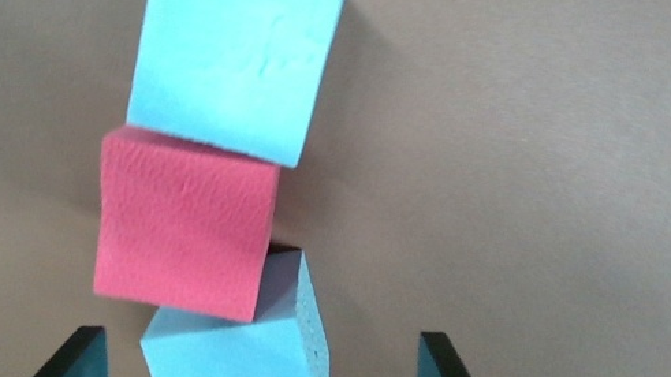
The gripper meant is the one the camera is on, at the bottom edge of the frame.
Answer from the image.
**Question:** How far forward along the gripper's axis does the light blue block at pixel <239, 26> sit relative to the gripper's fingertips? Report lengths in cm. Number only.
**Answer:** 1.0

